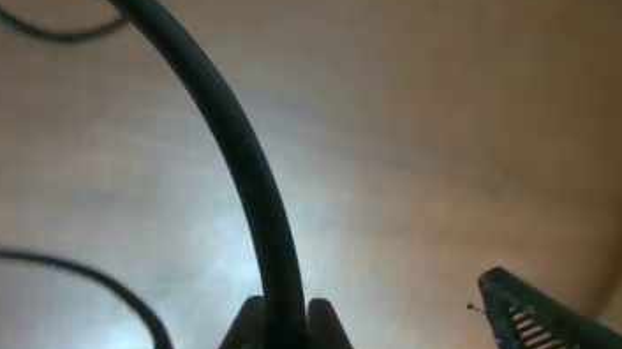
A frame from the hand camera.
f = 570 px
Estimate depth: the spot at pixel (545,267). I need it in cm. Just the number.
74.8
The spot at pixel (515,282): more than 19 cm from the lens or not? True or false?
True.
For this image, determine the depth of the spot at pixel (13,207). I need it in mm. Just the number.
344
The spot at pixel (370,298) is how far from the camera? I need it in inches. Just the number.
22.8
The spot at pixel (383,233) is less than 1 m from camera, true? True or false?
True.
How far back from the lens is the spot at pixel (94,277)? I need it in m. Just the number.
0.398
